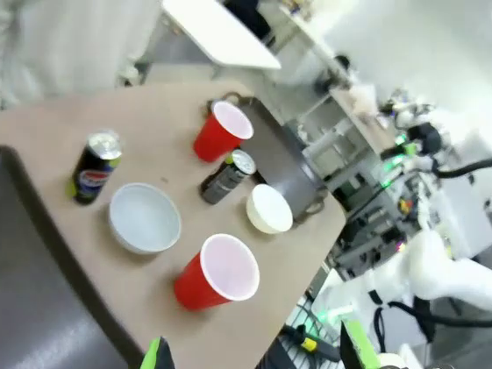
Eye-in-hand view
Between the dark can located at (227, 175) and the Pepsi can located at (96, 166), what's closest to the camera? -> The Pepsi can is in front.
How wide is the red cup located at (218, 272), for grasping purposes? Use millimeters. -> 89 mm, roughly.
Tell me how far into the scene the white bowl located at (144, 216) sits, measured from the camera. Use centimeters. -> Close to 49.5 cm.
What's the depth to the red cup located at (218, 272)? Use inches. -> The red cup located at (218, 272) sits about 18.2 in away.
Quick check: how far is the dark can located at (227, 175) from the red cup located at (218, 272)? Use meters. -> About 0.179 m apart.
